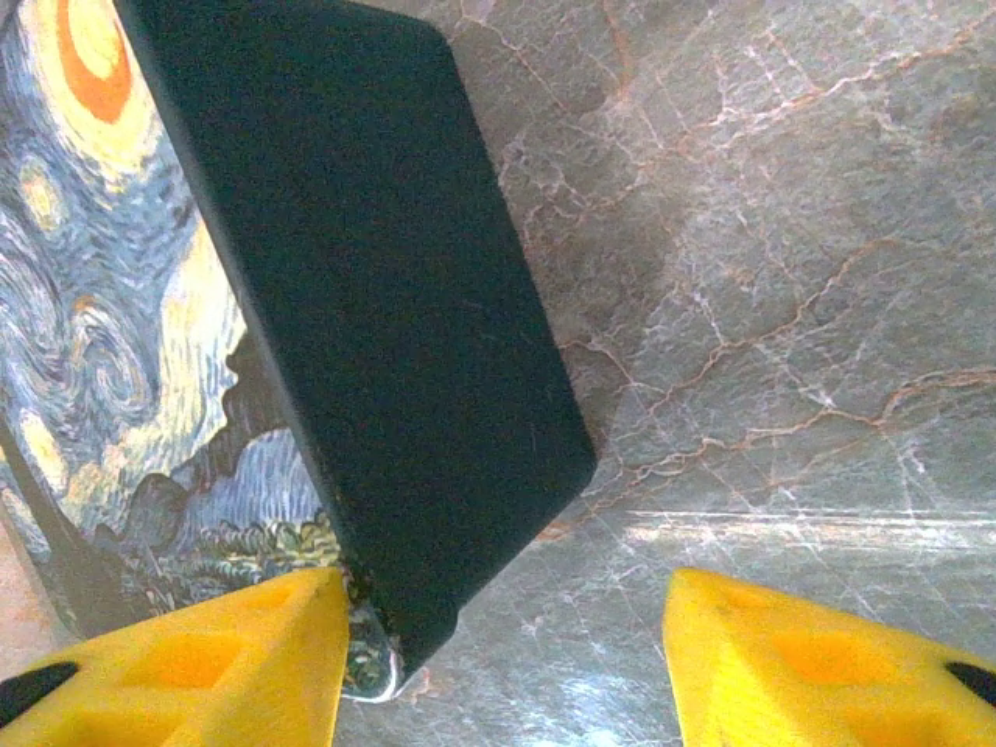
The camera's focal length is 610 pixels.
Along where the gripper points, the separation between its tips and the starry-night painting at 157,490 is 3 cm.
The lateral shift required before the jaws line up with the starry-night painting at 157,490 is 7 cm left.
